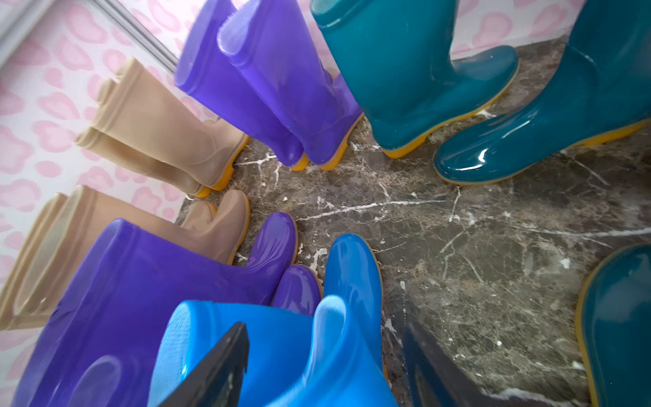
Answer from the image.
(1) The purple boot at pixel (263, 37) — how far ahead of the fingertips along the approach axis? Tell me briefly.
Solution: 25.5 centimetres in the pointing direction.
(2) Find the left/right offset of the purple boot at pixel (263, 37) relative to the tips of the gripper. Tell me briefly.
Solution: Looks like 7.2 centimetres left.
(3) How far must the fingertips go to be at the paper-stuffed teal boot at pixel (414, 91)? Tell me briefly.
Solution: Distance is 31.5 centimetres.
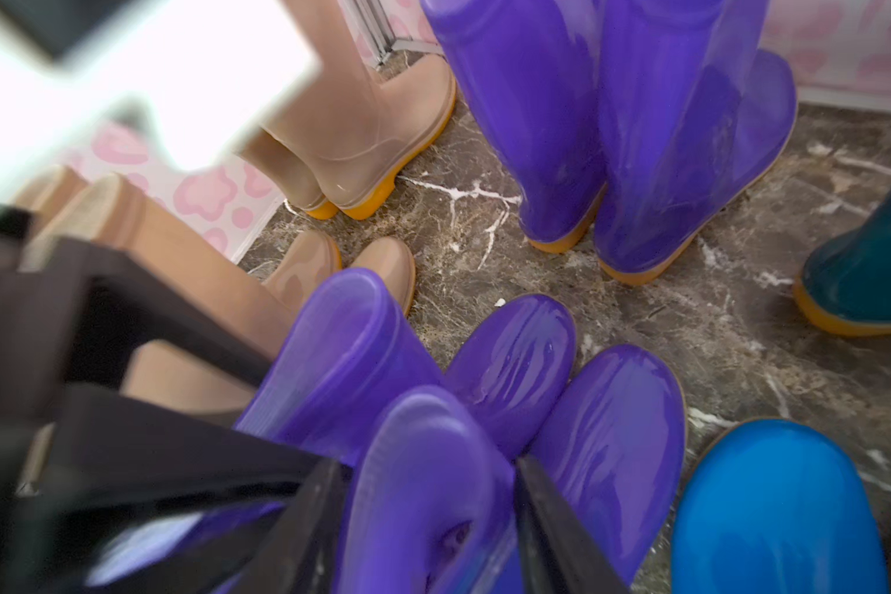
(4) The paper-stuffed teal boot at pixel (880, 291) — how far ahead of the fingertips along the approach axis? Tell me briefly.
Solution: 13.6 centimetres in the pointing direction.
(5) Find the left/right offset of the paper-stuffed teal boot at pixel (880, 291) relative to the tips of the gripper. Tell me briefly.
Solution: Looks like 26.7 centimetres right.
